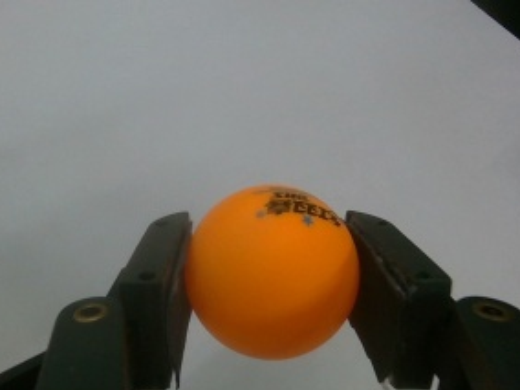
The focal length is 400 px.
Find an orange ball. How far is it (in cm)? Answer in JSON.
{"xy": [273, 255], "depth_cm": 6.6}
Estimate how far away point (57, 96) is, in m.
0.240
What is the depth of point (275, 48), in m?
0.322
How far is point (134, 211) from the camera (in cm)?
21.5
